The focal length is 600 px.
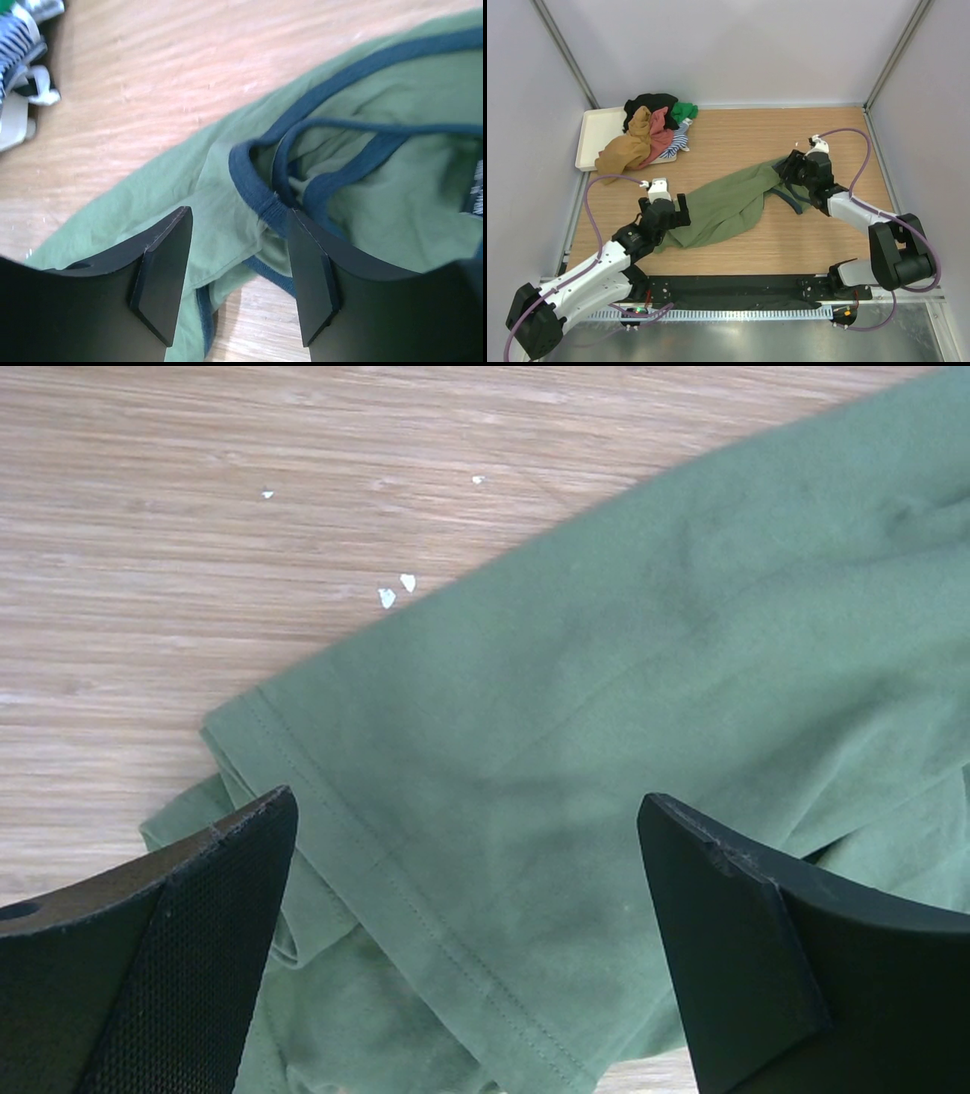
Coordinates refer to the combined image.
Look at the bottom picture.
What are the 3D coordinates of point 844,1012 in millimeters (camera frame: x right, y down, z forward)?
(42, 33, 69)

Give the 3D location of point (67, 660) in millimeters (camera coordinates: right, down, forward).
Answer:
(-148, -25, 207)

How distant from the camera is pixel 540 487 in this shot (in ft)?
0.79

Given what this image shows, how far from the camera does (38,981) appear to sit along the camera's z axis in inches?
2.37

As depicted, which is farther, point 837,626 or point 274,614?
point 837,626

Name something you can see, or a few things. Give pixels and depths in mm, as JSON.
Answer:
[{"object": "hem", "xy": [394, 883], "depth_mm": 217}]

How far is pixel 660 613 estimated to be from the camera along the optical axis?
0.798 ft

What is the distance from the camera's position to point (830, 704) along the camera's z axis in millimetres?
247

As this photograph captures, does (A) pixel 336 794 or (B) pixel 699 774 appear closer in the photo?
(A) pixel 336 794

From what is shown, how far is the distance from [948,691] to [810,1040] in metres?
0.24

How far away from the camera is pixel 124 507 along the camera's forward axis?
8.47 inches

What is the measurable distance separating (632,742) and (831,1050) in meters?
0.17

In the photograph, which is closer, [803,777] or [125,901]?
[125,901]

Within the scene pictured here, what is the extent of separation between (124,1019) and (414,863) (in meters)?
0.15

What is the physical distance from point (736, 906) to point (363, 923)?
5.88 inches

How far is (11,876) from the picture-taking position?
0.649ft

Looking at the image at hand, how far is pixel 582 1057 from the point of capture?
0.22m

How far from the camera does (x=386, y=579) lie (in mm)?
228
